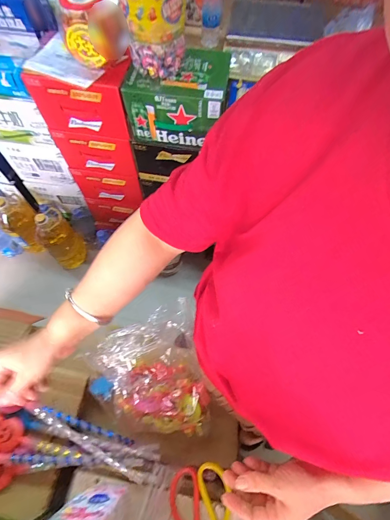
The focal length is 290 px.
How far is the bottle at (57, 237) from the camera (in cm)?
136.0
